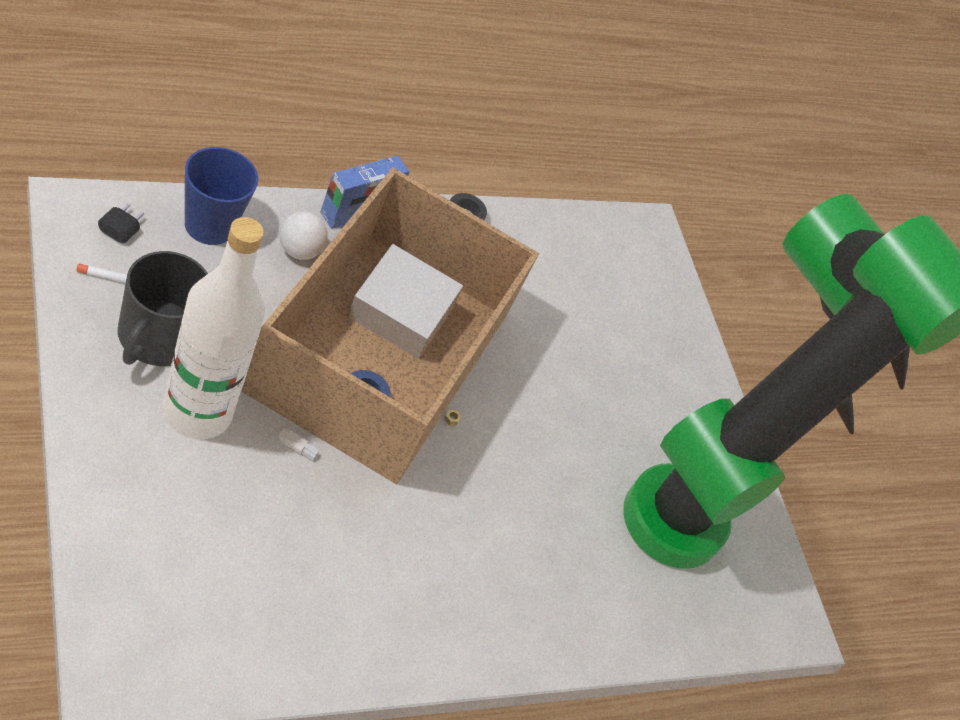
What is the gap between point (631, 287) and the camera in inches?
72.47

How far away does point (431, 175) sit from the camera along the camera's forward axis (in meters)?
3.195

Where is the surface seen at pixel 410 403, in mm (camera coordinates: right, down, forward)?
(-79, 50, 1619)

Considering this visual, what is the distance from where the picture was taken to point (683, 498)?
155.0 centimetres

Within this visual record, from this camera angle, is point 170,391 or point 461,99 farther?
point 461,99

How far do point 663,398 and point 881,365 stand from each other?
377 millimetres

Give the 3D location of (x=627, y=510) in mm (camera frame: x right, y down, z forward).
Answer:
(167, 171, 1609)

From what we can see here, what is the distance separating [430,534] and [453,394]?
170 millimetres

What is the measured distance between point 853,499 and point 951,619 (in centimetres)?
31.1

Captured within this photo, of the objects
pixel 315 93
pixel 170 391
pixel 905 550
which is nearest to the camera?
pixel 170 391

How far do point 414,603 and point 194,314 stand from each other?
0.377 m

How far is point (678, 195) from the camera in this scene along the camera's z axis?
11.197 ft

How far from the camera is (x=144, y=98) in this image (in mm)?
3064

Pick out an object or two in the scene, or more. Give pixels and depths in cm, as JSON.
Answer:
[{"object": "bottle", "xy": [216, 340], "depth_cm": 137.2}, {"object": "box", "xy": [405, 301], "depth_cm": 163.8}]

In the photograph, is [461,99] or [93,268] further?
[461,99]

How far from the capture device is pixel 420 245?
5.645ft

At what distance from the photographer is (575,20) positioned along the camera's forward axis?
12.106 feet

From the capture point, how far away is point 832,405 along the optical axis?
144.5 centimetres
